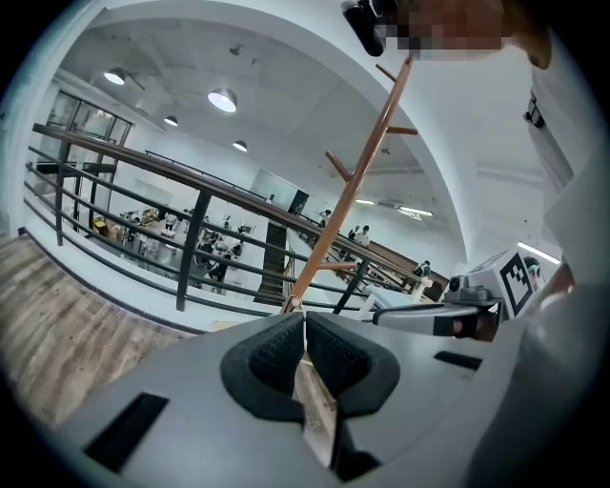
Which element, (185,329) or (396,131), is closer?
(396,131)

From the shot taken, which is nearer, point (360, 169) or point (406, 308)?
point (406, 308)

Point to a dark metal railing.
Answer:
[190,190]

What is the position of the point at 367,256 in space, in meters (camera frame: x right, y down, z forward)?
(0.547, 0.122, 1.203)

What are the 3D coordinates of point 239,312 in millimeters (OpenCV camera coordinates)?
(-523, 554, 1028)

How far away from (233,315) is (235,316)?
22mm

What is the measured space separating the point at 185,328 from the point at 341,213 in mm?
1227

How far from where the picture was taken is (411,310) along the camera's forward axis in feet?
0.394

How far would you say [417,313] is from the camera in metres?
0.108

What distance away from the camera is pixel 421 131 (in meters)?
0.936

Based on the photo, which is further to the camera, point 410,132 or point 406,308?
point 410,132

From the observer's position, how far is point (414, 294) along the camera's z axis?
139.8 cm

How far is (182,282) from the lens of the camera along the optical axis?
75.2cm

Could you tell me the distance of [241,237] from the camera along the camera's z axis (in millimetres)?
831

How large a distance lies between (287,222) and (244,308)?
0.770 meters

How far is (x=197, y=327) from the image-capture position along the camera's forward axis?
0.806 m

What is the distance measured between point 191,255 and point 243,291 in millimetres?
429

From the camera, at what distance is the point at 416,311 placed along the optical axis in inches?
4.44
